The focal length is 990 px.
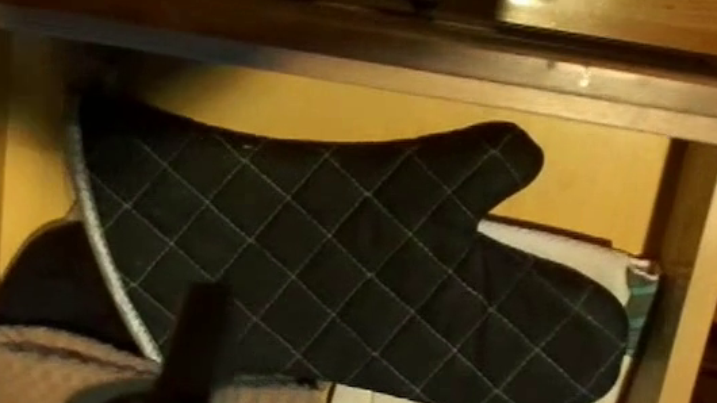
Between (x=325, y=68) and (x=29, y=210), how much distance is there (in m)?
0.238

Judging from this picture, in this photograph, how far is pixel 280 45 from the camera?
472mm

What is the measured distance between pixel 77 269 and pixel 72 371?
6.2cm

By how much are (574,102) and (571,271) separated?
0.121m

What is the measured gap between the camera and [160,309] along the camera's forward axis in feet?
1.941

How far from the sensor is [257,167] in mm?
572

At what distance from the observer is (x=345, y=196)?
1.881 ft

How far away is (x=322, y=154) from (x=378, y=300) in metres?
0.092

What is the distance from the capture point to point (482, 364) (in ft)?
1.907

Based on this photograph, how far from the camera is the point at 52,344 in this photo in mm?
585

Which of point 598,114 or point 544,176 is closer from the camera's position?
point 598,114

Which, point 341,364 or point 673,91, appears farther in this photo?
point 341,364

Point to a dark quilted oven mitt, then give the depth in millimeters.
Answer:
[353, 257], 578 millimeters

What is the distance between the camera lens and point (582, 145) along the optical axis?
0.586 meters

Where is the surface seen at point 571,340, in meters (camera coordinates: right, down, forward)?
(0.120, 0.079, 0.570)

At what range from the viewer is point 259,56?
1.573 feet

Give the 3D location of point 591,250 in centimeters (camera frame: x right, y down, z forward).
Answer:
(13.4, 2.9, 58.1)

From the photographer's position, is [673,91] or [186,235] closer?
[673,91]
